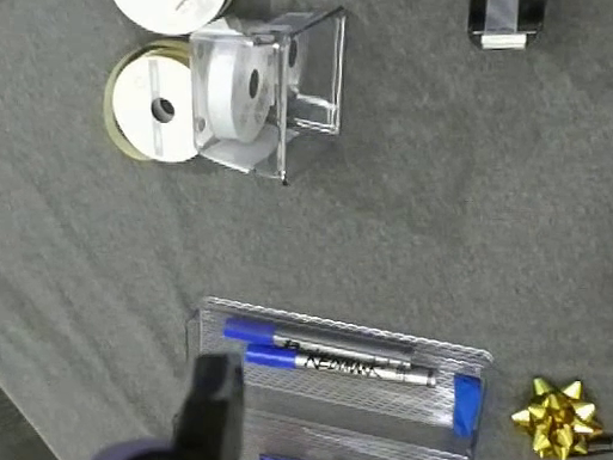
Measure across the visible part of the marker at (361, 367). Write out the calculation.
Physical size: about 16.5 cm
Edges: (245, 352), (435, 378)
Size in pixels = sqrt((435 - 245)^2 + (378 - 352)^2) = 192 px
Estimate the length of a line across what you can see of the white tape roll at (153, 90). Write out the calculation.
Physical size: about 8.3 cm
Edges: (149, 52), (156, 159)
Size in pixels = sqrt((156 - 149)^2 + (159 - 52)^2) = 107 px
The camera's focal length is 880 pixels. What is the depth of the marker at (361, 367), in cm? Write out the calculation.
Depth = focal length * physical size / size in pixels = 880 * 16.5 / 192 = 75.6 cm
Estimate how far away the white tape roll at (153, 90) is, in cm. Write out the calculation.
Depth = focal length * physical size / size in pixels = 880 * 8.3 / 107 = 68.3 cm
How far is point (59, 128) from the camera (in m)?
0.732
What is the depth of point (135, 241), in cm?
76.7
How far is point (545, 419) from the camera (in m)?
0.715
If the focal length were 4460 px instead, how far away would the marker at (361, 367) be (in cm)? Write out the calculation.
Depth = focal length * physical size / size in pixels = 4460 * 16.5 / 192 = 383.3 cm
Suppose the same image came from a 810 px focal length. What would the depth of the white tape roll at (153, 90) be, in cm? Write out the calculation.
Depth = focal length * physical size / size in pixels = 810 * 8.3 / 107 = 62.8 cm
